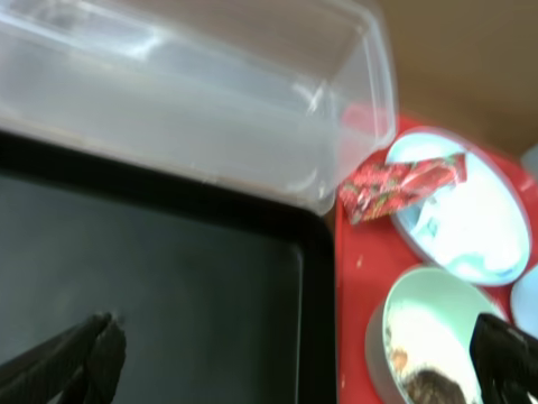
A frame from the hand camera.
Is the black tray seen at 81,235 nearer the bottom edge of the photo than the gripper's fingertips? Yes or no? No.
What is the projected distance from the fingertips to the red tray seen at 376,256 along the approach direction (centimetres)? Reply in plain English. In the gripper's forward direction, the gap from the tips to the red tray seen at 376,256 measures 20.3 centimetres.
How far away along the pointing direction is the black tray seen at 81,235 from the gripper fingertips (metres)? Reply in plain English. Along the gripper's pointing direction, the black tray seen at 81,235 lies ahead of the fingertips by 0.138 metres.
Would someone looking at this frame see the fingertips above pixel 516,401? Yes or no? Yes.
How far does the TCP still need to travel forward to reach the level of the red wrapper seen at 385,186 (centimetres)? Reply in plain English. Measured along the approach axis, the fingertips are short of the red wrapper seen at 385,186 by 23.5 centimetres.
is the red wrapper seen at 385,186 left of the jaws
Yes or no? No
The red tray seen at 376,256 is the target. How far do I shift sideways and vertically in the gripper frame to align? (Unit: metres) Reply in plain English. Aligning the claw with the red tray seen at 376,256 in the end effector's frame takes 0.071 metres to the right and 0.115 metres down.
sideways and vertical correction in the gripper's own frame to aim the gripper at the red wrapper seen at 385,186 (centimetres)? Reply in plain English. Aligning the claw with the red wrapper seen at 385,186 in the gripper frame takes 8.0 centimetres to the right and 6.1 centimetres down.
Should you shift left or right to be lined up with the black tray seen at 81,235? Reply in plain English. Measured against the claw, the black tray seen at 81,235 lies left.
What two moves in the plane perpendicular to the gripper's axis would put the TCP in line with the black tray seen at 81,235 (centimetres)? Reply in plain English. The alignment correction needed for the black tray seen at 81,235 in the tool frame is 14.5 centimetres to the left and 5.4 centimetres down.
